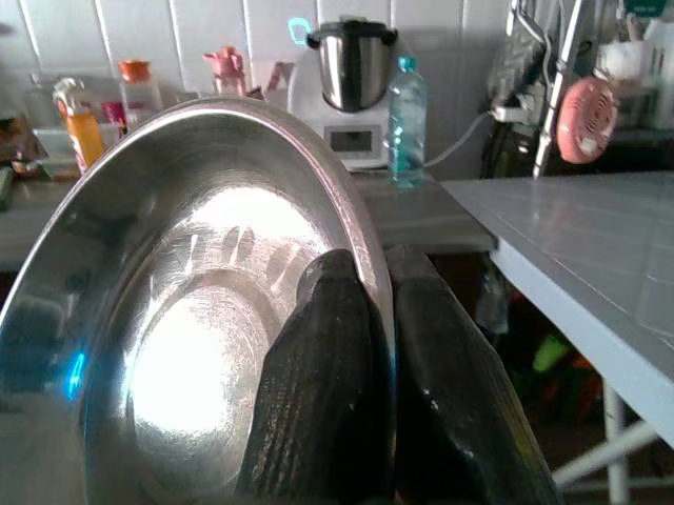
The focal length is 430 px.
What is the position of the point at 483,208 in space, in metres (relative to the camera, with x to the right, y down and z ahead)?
(0.228, -0.064, 0.673)

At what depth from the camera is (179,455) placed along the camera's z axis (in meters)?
0.14

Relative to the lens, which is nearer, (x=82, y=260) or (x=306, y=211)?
(x=306, y=211)

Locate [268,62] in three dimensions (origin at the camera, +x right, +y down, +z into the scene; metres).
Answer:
(-0.183, -0.480, 1.091)

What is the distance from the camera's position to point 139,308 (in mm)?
171

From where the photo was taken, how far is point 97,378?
0.551 feet

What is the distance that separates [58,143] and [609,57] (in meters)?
1.23

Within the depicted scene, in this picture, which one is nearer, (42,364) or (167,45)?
(42,364)

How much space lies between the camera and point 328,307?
6.9 centimetres

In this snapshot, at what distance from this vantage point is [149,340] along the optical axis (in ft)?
0.54

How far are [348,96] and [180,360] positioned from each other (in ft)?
2.72

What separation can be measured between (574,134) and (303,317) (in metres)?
0.84

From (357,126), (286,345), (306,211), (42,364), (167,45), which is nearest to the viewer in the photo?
(286,345)

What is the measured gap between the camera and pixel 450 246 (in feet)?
1.77

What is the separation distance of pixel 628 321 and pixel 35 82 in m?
1.33

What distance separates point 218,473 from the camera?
12.8 centimetres

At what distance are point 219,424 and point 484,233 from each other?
49.3 centimetres

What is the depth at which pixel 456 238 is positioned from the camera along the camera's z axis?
1.815ft

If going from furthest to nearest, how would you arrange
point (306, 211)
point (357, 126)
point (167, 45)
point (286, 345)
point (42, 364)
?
point (167, 45) → point (357, 126) → point (42, 364) → point (306, 211) → point (286, 345)

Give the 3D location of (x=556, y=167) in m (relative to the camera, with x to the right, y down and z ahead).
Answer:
(0.430, -0.161, 0.841)

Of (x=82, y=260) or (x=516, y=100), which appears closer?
(x=82, y=260)

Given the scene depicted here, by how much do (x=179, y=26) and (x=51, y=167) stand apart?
45.8 cm

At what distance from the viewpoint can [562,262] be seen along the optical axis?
18.30 inches
